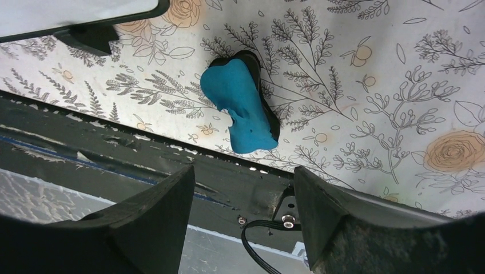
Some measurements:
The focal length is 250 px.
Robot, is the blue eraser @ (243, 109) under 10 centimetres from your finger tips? Yes.
